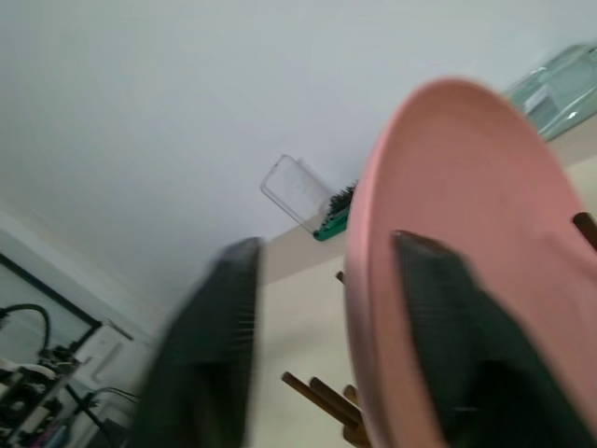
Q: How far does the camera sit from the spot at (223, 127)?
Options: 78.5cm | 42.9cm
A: 78.5cm
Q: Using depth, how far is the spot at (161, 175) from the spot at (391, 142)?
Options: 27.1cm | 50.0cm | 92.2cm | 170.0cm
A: 92.2cm
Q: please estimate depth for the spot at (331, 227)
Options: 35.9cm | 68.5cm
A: 68.5cm
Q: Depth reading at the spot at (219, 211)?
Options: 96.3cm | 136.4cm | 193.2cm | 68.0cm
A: 96.3cm
